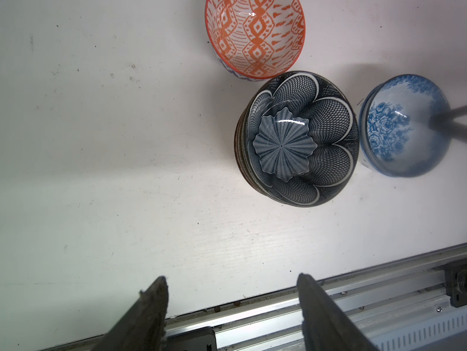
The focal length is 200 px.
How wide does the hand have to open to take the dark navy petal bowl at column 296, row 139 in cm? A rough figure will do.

Approx. 11 cm

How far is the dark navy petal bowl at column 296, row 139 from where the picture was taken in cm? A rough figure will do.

Approx. 22 cm

